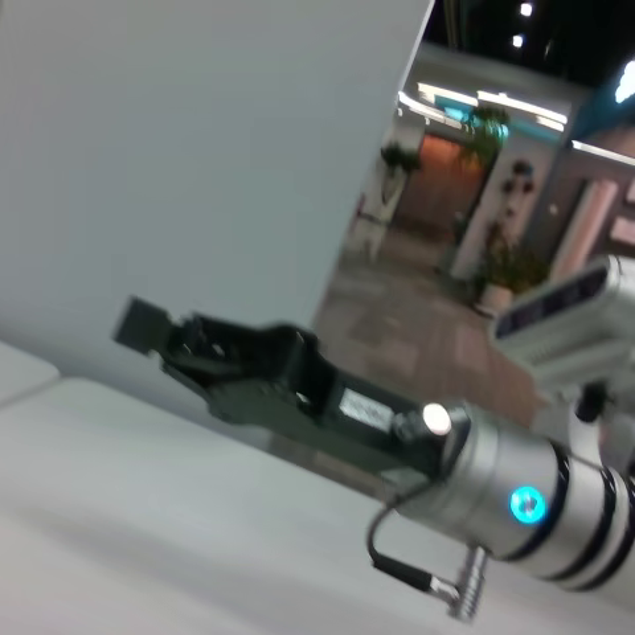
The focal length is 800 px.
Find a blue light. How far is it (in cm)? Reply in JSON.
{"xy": [527, 503], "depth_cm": 36.1}
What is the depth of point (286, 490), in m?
0.67
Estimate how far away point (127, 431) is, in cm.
68.1
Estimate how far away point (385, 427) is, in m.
0.38
